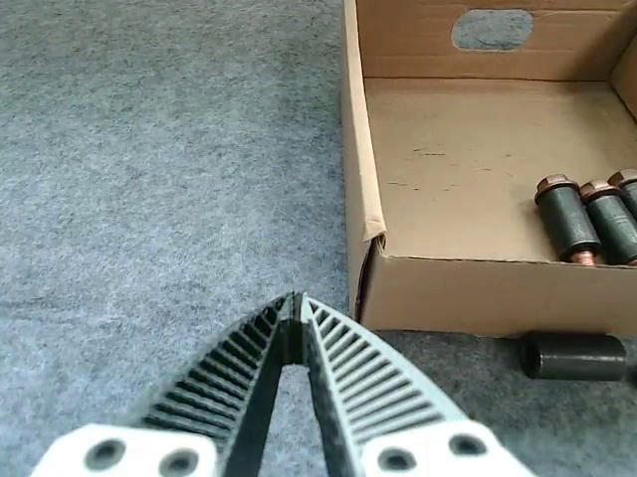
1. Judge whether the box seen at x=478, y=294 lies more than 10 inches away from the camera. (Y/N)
N
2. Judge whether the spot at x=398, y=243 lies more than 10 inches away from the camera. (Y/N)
N
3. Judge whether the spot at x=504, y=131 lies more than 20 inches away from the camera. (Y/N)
N
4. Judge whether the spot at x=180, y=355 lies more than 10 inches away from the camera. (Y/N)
N
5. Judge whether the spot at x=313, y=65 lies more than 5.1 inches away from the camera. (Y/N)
Y
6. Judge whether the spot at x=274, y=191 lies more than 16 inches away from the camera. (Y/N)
N
